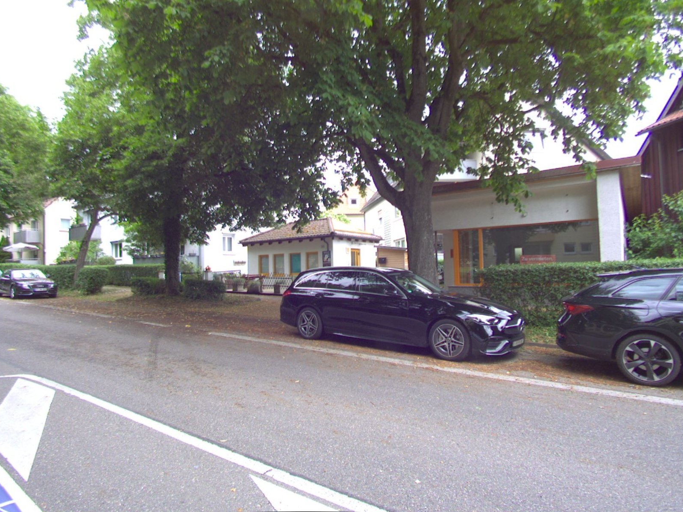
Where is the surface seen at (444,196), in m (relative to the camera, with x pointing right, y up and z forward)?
(3.51, 1.98, 14.94)

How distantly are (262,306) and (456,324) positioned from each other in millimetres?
9603

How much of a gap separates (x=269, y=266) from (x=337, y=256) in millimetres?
4343

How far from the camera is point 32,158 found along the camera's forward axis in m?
13.3

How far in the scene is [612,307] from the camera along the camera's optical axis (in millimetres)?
5795

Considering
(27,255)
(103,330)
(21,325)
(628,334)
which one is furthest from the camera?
(27,255)

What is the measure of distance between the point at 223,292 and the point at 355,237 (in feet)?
28.5

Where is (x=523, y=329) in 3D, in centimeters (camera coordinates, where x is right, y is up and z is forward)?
(278, -110, 680)

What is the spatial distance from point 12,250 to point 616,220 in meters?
49.0

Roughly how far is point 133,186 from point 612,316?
37.0ft

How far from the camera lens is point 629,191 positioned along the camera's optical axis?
14.0 m

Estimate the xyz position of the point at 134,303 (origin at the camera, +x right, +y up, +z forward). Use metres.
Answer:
(-8.25, -1.84, 16.39)

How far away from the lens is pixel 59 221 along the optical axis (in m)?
41.8

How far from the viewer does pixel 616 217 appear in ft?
40.3

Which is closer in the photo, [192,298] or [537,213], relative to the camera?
[537,213]

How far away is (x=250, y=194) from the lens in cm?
1586

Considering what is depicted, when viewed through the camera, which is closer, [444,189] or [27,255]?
[444,189]

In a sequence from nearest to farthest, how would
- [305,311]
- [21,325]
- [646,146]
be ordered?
[305,311] → [21,325] → [646,146]

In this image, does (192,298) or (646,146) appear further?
(646,146)

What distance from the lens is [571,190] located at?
43.6 feet

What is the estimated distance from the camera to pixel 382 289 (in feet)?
28.7

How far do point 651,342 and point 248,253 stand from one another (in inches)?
825

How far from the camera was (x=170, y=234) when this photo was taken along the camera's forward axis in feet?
53.0
